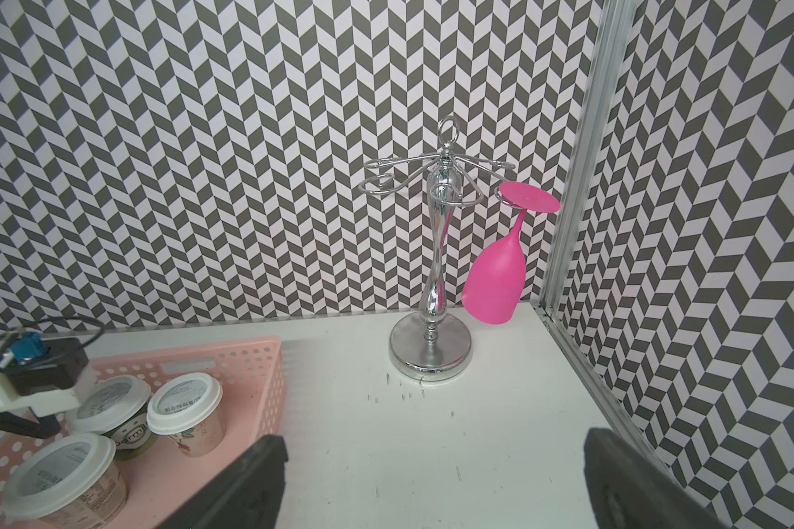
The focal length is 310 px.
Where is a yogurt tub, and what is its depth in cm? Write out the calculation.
Location: (182, 407)
Edges: (160, 388), (224, 434)
Span in the image = √((224 - 160)² + (434 - 388)²) = 79 px
True span ≈ 9.3 cm
Distance from the camera = focal length · true span / span in the image = 310 · 9.3 / 79 = 36.5 cm
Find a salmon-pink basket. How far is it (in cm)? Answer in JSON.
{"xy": [164, 476], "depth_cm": 36.1}
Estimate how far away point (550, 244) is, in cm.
64.2
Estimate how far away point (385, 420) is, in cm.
43.5
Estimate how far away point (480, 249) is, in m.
0.604
